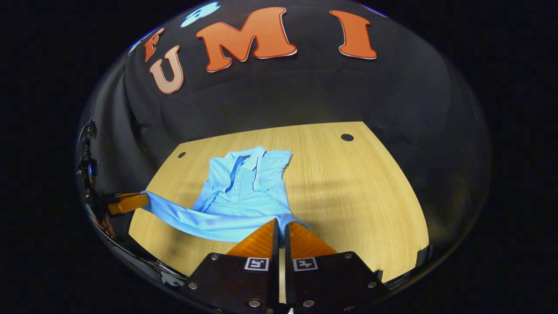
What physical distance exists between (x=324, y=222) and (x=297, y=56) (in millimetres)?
572

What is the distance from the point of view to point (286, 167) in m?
0.433

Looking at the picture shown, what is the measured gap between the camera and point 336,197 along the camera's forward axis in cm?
31.8

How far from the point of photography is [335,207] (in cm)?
29.7

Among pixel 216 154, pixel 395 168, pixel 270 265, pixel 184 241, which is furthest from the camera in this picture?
pixel 216 154

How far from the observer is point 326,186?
352 millimetres

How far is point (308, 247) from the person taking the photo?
84mm

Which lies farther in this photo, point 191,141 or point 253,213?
point 191,141

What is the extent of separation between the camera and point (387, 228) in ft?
0.696

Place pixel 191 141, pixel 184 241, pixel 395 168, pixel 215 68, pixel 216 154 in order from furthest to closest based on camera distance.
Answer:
pixel 191 141
pixel 216 154
pixel 215 68
pixel 395 168
pixel 184 241

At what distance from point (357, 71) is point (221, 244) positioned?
755mm

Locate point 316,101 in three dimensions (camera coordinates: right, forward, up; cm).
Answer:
(15.2, 52.1, 27.9)

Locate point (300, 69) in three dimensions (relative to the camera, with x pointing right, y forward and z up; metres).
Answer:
(0.075, 0.399, 0.373)

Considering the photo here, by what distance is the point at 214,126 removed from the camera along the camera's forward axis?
0.646 metres

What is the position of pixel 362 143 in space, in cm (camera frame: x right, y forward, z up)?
(31.1, 45.7, 7.2)

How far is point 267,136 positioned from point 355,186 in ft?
1.399

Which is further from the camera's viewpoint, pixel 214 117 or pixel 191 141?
pixel 191 141

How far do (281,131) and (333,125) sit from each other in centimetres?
24.2

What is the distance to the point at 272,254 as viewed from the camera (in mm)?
77

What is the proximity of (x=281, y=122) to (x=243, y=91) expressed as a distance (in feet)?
0.777

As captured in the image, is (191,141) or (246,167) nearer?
(246,167)

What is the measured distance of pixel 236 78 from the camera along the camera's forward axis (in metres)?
0.432

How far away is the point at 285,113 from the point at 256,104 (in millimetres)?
133
